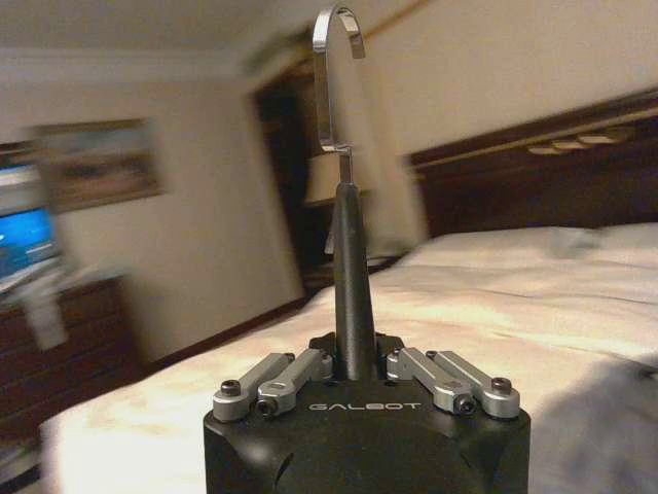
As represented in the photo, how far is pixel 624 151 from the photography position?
1623 millimetres

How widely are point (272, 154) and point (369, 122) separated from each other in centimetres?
123.3

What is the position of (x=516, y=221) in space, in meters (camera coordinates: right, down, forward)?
(0.929, -0.149, 2.013)

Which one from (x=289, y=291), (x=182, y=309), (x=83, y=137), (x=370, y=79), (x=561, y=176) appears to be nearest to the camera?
(x=561, y=176)

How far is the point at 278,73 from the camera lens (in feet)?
10.505

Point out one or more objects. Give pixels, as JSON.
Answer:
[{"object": "clothes hanger", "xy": [353, 278]}]

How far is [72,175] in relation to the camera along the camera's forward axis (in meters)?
2.926

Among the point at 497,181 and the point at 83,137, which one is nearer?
the point at 497,181

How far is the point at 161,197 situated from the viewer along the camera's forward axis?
3323mm

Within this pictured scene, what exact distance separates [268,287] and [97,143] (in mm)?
1888

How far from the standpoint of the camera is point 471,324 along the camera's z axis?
1175 mm

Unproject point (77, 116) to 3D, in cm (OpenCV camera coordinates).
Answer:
(-186.6, -99.4, 296.2)

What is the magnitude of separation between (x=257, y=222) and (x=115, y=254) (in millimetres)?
1284

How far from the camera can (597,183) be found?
1.716 metres

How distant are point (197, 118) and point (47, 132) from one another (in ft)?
3.790

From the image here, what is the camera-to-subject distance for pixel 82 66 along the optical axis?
3.007 m

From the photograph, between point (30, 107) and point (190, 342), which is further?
point (190, 342)

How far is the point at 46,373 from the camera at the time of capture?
2.422m
